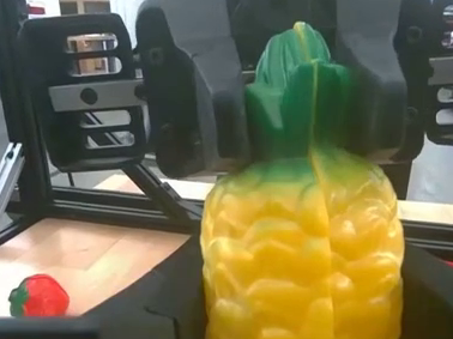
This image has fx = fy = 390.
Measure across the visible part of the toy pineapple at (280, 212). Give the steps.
Real span ≈ 4.0 cm
Edge pixels: (205, 212), (396, 212)
Span in pixels = 396 − 205 = 191 px
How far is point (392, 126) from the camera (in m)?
0.076
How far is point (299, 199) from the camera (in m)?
0.073
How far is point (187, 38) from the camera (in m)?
0.115
